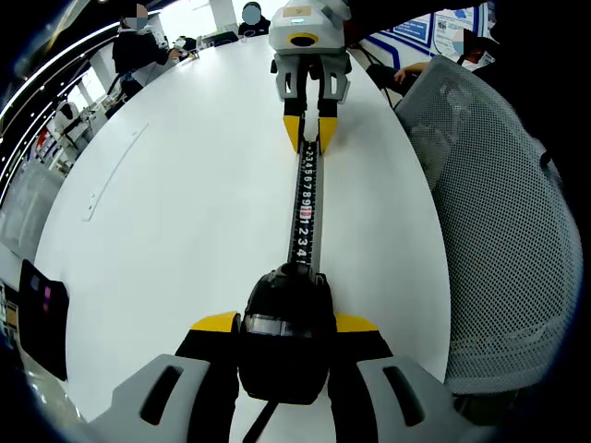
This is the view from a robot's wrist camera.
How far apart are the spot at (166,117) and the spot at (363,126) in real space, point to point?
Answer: 464 mm.
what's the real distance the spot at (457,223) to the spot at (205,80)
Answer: 758 mm.
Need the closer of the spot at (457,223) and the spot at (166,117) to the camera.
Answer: The spot at (457,223).
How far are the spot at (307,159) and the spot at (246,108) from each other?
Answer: 207 mm.
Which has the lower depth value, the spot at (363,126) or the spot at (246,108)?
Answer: The spot at (363,126).
